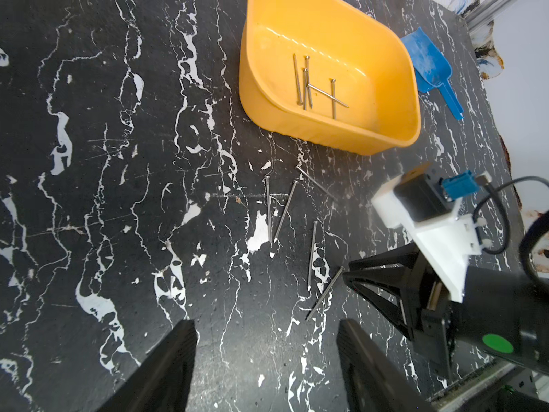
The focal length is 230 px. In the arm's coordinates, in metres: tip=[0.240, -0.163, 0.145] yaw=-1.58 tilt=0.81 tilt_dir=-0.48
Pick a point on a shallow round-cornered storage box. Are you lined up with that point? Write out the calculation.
Shallow round-cornered storage box: at (357, 53)
Spot straight below the gripper: (206, 292)
Gap right in the image ≈ 0.192 m
Gap up in the image ≈ 0.303 m
Image right, in the arm's axes = (cos(yaw), sin(yaw)) = (cos(-1.58), sin(-1.58)) = (-0.009, -1.000)
Image up, in the arm's axes = (-sin(yaw), cos(yaw)) = (1.000, -0.009)
Move = gap right × image right + gap up × image up = 0.192 × (-0.009, -1.000) + 0.303 × (1.000, -0.009) = (0.301, -0.195) m
Goal = tip + move = (0.240, -0.163) + (0.301, -0.195) = (0.541, -0.358) m
Length of the move = √(0.301² + (-0.195)²) = 0.359 m
Lined up (within 0.02 m)? 0.359 ≥ 0.02, so no
